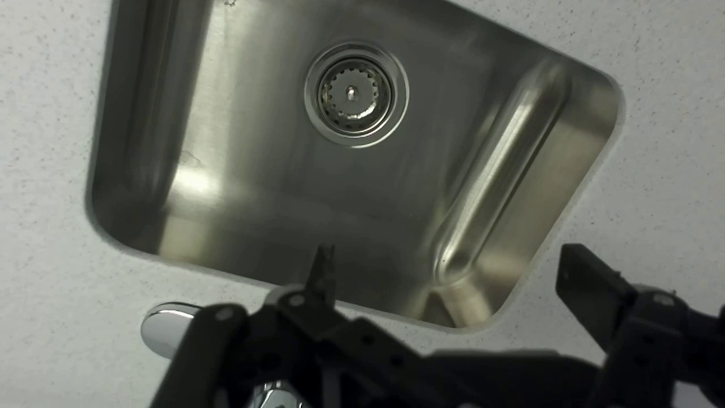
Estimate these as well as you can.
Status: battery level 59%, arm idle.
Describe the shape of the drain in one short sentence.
The drain is round.
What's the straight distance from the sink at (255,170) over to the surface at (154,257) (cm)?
Roughly 16.9 centimeters in a straight line.
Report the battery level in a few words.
Battery at 59%
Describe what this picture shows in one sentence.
A black gripper is seen from above near an empty stainless steel sink set in a pale speckled countertop.
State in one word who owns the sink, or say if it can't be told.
Unknown
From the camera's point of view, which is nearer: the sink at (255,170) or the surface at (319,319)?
The surface at (319,319), it seems.
